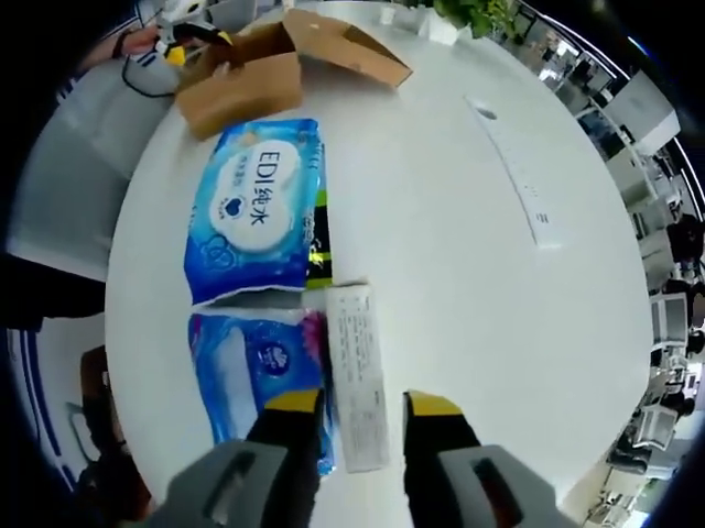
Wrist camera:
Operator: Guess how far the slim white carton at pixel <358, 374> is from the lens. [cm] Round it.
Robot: approximately 12 cm
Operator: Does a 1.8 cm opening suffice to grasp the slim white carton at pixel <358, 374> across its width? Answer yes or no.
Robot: no
